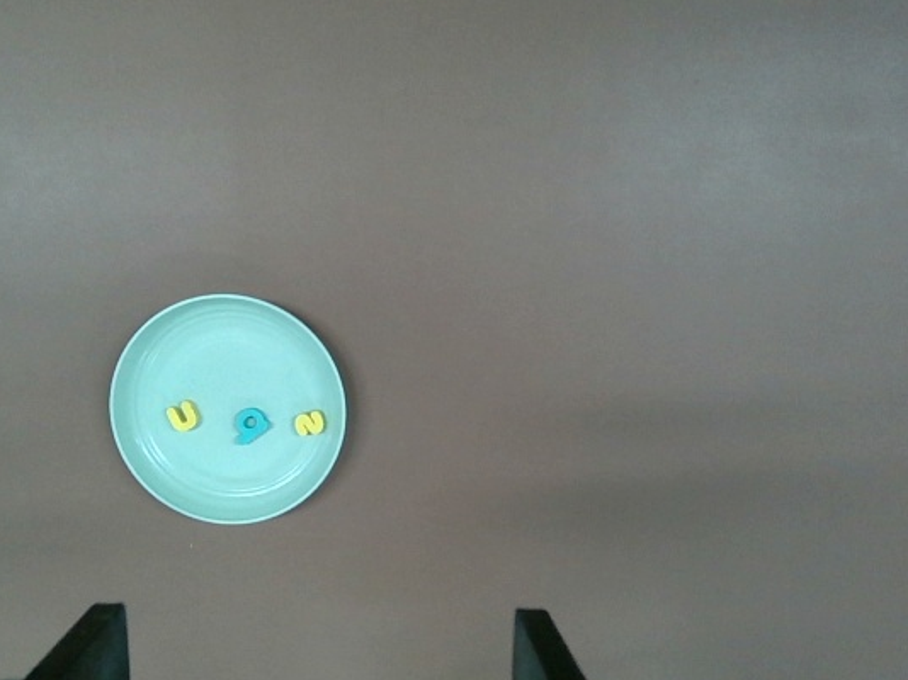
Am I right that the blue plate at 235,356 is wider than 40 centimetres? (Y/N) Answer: N
